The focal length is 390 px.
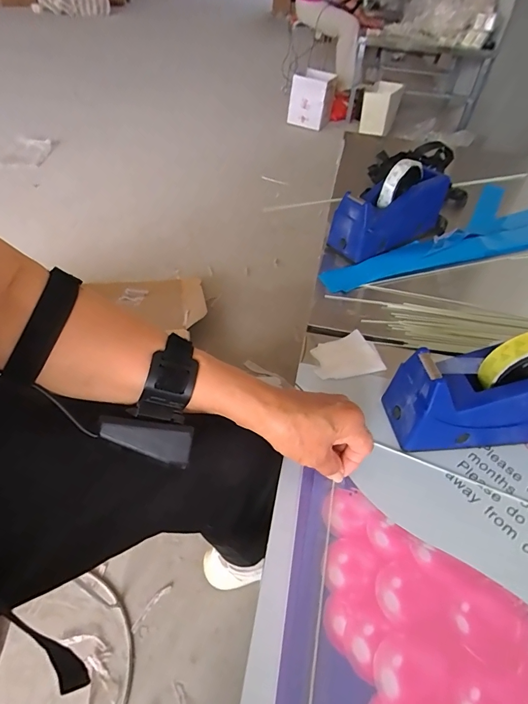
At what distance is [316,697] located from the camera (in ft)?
0.875

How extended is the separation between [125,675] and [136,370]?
605mm

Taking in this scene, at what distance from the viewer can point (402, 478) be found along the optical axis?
379 mm

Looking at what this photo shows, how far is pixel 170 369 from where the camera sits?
0.952ft

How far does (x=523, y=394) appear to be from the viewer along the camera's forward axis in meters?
0.349

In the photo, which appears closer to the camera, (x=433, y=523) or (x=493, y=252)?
(x=433, y=523)

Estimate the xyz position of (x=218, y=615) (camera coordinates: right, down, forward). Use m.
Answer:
(-0.078, 0.452, 0.672)

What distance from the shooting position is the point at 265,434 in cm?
31.3

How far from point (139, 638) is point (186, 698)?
0.113 meters

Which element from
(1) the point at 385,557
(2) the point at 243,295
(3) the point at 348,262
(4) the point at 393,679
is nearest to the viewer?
(4) the point at 393,679

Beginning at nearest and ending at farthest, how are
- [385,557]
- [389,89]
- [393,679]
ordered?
[393,679] → [385,557] → [389,89]

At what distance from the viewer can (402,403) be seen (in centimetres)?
39.6

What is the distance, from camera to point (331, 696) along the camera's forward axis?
0.878 feet

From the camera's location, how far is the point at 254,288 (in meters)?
1.305

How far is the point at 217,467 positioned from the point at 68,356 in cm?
15.1

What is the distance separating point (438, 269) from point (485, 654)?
19.45 inches

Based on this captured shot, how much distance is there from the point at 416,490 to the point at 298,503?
115 mm

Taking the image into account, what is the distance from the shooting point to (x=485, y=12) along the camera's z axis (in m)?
1.950

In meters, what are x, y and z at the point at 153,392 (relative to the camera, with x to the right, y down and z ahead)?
(-0.083, 0.030, 0.291)

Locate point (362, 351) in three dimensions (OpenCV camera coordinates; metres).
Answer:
(0.123, -0.001, 0.488)

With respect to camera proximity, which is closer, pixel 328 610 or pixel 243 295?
pixel 328 610

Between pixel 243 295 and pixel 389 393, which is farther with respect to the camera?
pixel 243 295
